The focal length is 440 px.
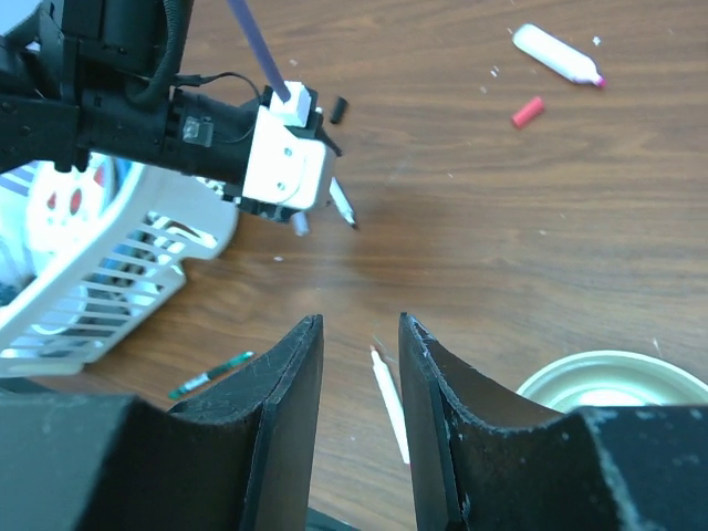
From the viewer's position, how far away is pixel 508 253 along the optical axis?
15.19 inches

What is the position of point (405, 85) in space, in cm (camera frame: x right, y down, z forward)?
(4.8, -20.8, 48.3)

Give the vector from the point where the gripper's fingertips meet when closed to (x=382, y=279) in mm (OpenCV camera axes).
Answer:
(21, -11, 281)

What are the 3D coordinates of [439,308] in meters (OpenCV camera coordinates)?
(0.070, 0.033, 0.398)

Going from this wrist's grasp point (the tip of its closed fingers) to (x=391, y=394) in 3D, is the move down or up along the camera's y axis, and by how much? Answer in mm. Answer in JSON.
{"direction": "down", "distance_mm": 91}

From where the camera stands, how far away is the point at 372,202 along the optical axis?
0.459 m

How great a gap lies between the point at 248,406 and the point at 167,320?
51.6 centimetres

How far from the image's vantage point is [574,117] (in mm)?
394

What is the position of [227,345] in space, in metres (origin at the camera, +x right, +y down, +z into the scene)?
(-0.152, 0.082, 0.488)

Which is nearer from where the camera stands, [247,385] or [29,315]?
[247,385]

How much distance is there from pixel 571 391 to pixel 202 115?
325 mm

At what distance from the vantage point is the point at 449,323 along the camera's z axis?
391mm

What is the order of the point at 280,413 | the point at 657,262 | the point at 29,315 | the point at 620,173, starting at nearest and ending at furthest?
the point at 280,413 < the point at 657,262 < the point at 620,173 < the point at 29,315

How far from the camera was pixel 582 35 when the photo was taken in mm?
412

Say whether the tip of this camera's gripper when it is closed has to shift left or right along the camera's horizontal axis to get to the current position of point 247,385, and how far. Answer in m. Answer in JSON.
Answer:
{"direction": "left", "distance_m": 0.022}

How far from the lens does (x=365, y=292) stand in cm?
43.4

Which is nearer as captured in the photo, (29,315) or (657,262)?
(657,262)

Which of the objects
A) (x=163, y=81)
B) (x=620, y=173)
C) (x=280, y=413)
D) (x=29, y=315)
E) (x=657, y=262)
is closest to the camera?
(x=280, y=413)

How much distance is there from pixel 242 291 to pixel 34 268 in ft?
0.970

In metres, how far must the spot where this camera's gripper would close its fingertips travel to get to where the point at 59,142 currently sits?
0.215

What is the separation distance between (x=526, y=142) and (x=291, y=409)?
390mm

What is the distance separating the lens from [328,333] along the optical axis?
439 millimetres

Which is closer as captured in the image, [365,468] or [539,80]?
[365,468]

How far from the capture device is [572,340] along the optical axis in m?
0.346

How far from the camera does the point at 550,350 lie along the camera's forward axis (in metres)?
0.351

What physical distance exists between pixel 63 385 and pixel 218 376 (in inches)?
10.87

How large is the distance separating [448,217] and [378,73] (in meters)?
0.208
